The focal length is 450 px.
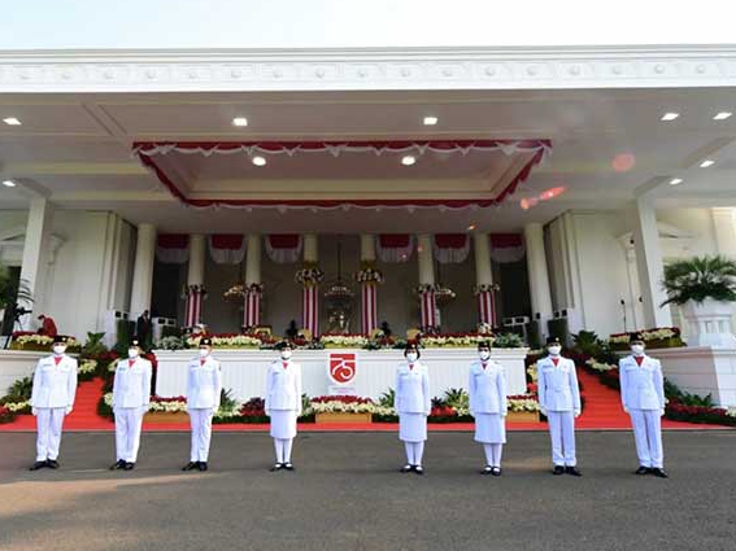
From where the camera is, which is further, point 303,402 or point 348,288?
point 348,288

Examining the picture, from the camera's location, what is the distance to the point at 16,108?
8.62 m

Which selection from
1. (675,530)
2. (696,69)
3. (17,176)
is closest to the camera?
(675,530)

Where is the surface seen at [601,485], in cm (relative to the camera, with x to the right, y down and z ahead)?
(228, 207, 452)

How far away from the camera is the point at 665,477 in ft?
15.8

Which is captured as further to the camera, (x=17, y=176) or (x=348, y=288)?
(x=348, y=288)

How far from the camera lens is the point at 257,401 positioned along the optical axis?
30.1 feet

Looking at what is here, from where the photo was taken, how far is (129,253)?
16.3m

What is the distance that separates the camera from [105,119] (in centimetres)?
919

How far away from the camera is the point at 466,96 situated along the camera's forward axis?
8.71m

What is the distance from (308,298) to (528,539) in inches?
602

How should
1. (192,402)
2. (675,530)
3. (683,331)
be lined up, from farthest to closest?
(683,331) > (192,402) > (675,530)

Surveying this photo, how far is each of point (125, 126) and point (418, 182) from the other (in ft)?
26.8

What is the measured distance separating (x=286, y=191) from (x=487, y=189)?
6.17 m

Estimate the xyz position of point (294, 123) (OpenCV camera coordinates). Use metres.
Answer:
(-1.59, -3.22, 9.56)

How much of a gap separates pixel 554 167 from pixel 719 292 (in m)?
4.88

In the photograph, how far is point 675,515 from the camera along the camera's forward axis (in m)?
3.61

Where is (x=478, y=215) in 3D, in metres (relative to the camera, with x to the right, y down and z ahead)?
(3.84, -2.09, 16.11)

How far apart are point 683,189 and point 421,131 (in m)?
9.48

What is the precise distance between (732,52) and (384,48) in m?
6.44

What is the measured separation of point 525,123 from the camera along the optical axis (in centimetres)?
983

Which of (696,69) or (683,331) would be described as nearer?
(696,69)

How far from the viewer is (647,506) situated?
384 cm
